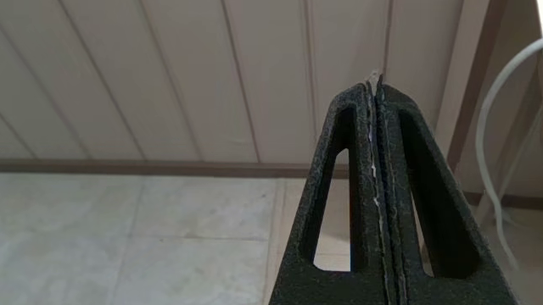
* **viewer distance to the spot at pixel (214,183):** 46.9 inches
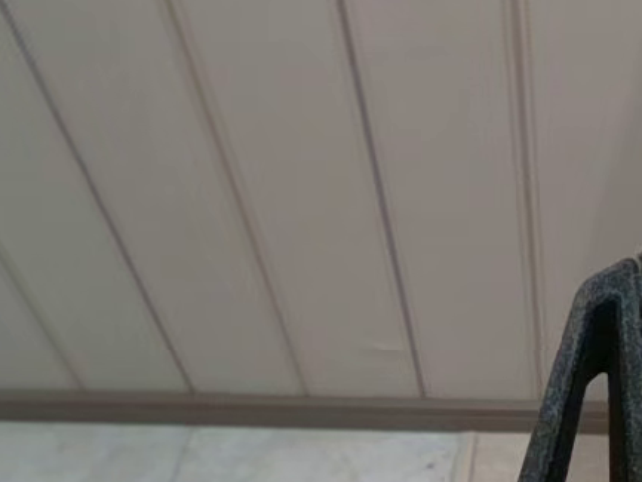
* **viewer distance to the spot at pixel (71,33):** 30.6 inches
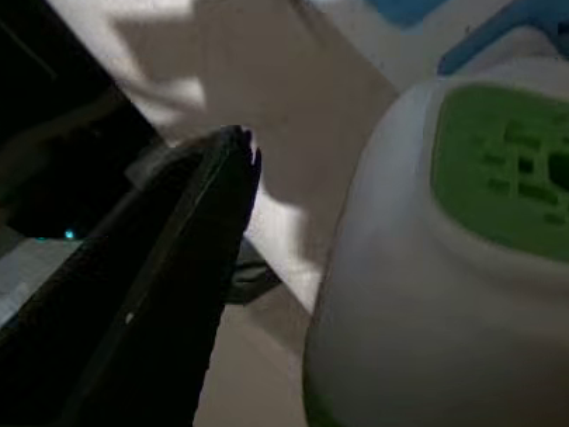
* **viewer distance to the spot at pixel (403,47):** 6.1 inches
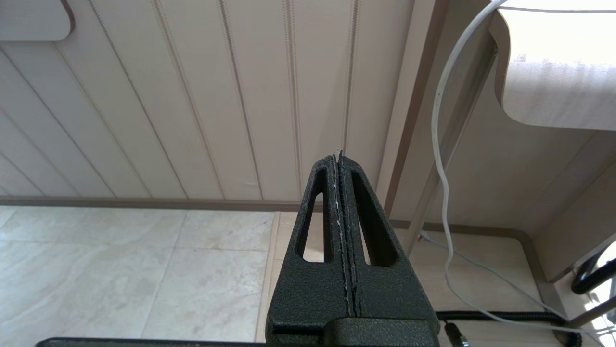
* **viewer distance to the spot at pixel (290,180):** 36.4 inches
